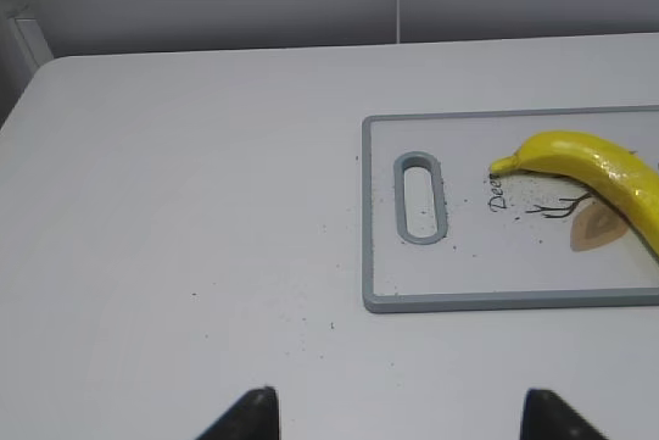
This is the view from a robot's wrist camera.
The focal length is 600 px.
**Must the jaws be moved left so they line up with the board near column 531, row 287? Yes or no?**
No

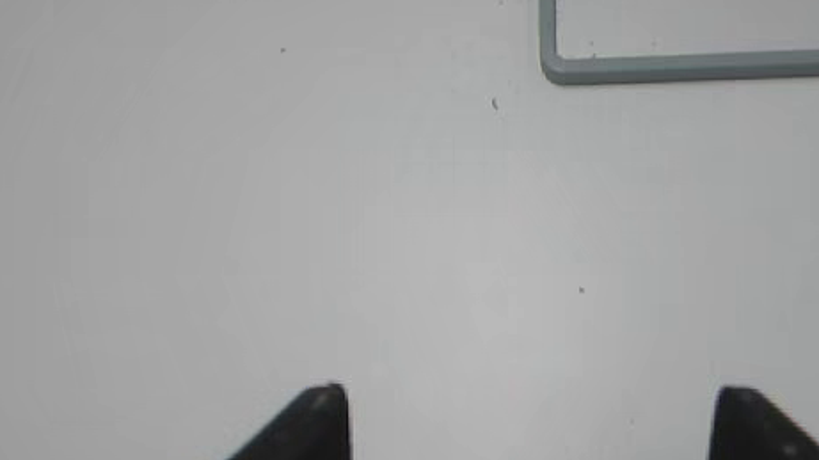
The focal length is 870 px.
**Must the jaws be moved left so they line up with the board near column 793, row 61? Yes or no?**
No

